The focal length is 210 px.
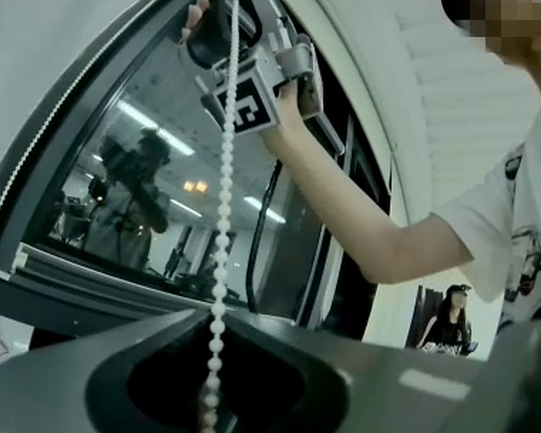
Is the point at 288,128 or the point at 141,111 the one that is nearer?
the point at 288,128

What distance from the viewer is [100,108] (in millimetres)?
244

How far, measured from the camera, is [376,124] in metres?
1.305

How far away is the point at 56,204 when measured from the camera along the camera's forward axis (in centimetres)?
21.3

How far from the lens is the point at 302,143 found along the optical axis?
9.74 inches

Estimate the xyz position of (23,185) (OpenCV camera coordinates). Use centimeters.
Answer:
(-30.7, -3.7, 15.7)

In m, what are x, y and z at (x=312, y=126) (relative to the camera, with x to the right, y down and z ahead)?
(0.161, -0.322, 0.760)

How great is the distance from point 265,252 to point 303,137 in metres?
0.393

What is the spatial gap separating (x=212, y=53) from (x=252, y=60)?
0.171 feet

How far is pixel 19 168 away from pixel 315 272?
0.798 metres

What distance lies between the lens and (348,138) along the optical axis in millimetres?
905

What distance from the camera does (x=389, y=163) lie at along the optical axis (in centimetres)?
154.8

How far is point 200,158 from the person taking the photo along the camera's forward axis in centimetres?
42.3

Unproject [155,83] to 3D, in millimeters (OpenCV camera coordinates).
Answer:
(-208, -261, 331)

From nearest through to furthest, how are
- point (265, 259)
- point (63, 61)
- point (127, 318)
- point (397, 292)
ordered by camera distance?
point (63, 61)
point (127, 318)
point (265, 259)
point (397, 292)

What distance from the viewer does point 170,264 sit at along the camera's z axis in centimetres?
36.9

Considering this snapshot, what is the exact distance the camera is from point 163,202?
35.9cm

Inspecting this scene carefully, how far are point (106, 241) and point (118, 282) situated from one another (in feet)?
0.235

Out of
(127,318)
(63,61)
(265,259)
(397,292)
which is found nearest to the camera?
(63,61)

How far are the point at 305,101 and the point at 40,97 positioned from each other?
0.352 meters

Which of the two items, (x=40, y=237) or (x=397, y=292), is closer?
(x=40, y=237)

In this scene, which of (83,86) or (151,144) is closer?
(83,86)

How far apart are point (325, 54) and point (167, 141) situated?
751mm
